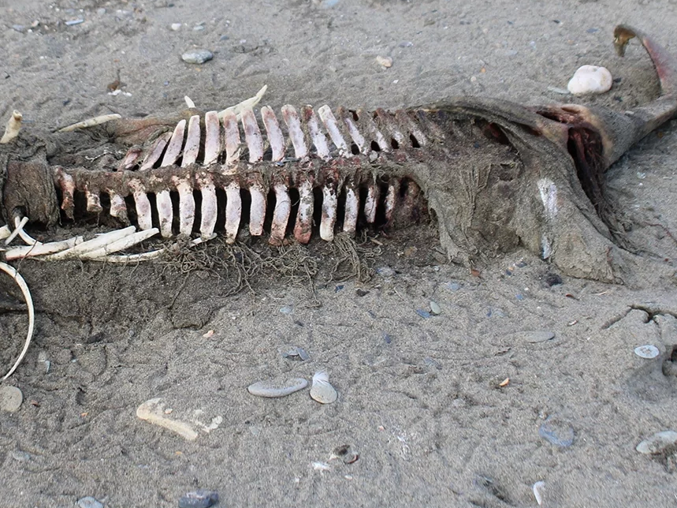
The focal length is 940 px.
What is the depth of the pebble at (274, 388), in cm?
284.4
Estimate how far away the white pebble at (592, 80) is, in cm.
427.3
